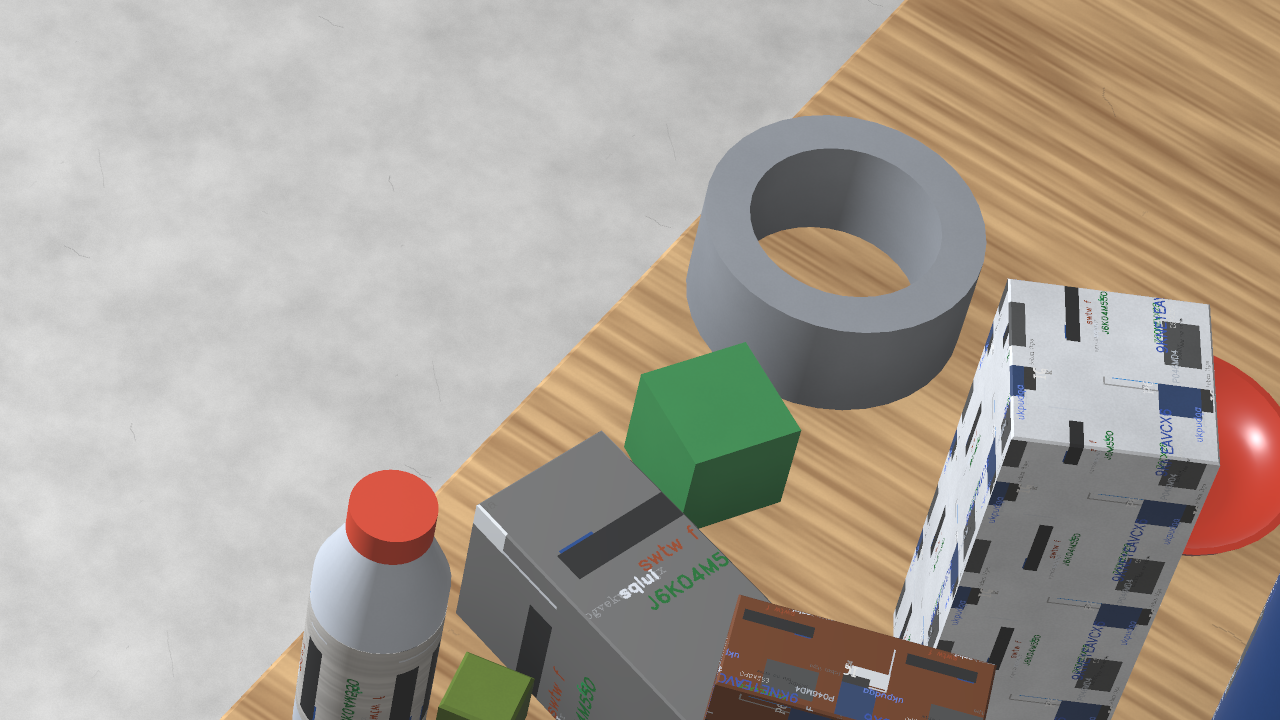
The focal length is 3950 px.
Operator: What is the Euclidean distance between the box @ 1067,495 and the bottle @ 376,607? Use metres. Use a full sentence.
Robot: Going straight from the box @ 1067,495 to the bottle @ 376,607 covers 0.23 meters.
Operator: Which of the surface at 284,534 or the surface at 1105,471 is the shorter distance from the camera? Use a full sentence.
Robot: Comparing the surface at 284,534 with the surface at 1105,471, the nearer to the camera is the surface at 1105,471.
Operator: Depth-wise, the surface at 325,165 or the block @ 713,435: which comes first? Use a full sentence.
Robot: The surface at 325,165 and the block @ 713,435 differ in depth, and the closer of them is the block @ 713,435.
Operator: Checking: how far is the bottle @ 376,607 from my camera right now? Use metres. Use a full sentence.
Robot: The camera sees the bottle @ 376,607 at a depth of 1.33 meters.
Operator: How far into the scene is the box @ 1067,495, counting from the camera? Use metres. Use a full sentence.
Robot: The depth of the box @ 1067,495 is 1.31 meters.
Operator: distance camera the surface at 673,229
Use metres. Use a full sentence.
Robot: Seen from the camera, the surface at 673,229 lies at a depth of 2.67 meters.
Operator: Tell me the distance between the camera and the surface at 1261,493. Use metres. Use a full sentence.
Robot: The surface at 1261,493 has a depth from the camera of 1.53 meters.
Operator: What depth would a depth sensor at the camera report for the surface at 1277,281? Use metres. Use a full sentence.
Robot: From the viewpoint of this photo, the surface at 1277,281 is 1.62 meters away.
